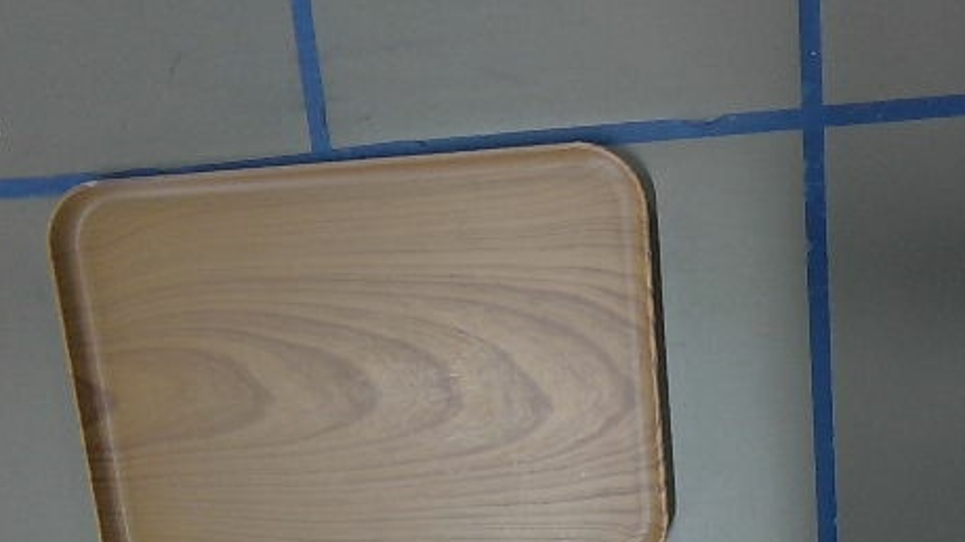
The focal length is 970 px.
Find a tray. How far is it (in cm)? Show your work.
Position in the image: (368, 366)
Opposite edges: (76, 398), (661, 356)
Size in pixels = sqrt((661 - 76)^2 + (398 - 356)^2) = 587 px
Actual size: about 31.8 cm
Depth = focal length * actual size / size in pixels = 970 * 31.8 / 587 = 52.5 cm
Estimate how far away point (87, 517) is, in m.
0.543
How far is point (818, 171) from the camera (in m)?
0.472
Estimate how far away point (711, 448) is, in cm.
50.4
